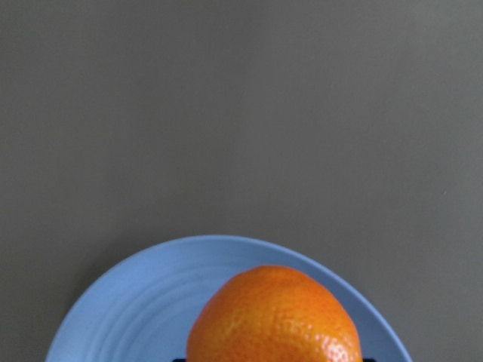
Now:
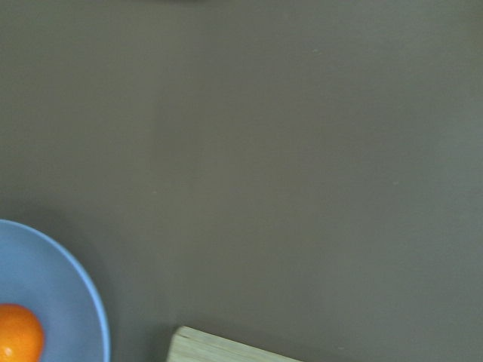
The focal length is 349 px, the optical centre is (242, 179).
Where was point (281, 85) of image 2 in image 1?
out of view
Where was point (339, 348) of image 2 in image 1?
out of view
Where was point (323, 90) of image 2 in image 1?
out of view
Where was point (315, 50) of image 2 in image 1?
out of view
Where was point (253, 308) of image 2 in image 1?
out of view
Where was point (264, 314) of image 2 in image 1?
out of view
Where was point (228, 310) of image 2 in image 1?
out of view
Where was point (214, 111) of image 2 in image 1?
out of view
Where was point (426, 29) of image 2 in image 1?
out of view
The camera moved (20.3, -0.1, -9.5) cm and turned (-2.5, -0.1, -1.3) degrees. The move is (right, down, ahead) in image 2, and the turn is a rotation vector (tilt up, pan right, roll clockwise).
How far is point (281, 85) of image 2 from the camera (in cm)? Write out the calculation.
Same point in image 1: out of view, so can't triangulate
Depth by eye ~ 29.4 cm
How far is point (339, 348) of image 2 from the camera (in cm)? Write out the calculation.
Same point in image 1: out of view, so can't triangulate
Depth by eye ~ 28.6 cm
